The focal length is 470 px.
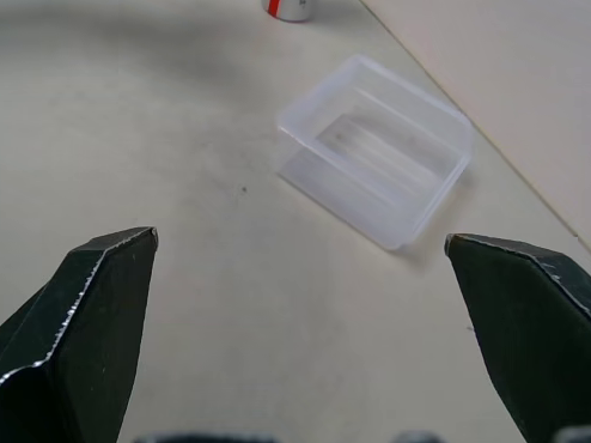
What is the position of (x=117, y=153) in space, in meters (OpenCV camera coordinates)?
(-0.109, -0.041, 0.282)

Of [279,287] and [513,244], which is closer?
[513,244]

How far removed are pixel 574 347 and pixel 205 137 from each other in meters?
0.267

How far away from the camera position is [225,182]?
0.951ft

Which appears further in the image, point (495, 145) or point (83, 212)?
point (495, 145)

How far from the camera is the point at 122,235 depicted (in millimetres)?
95

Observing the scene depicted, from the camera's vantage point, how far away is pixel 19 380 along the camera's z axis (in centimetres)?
5.6

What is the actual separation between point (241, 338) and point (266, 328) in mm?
14

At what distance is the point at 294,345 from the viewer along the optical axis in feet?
0.787

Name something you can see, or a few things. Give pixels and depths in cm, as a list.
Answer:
- box (377, 151): 33.3 cm

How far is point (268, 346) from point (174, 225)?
8.5cm

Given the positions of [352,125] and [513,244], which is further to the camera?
[352,125]

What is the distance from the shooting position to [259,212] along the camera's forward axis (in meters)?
0.283

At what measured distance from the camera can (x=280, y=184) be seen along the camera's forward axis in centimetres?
29.9

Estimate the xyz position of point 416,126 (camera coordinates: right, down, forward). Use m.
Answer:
(0.091, -0.071, 0.356)

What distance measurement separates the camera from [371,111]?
0.356 metres

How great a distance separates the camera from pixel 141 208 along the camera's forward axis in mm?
264

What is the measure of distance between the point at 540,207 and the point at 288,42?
0.230 m
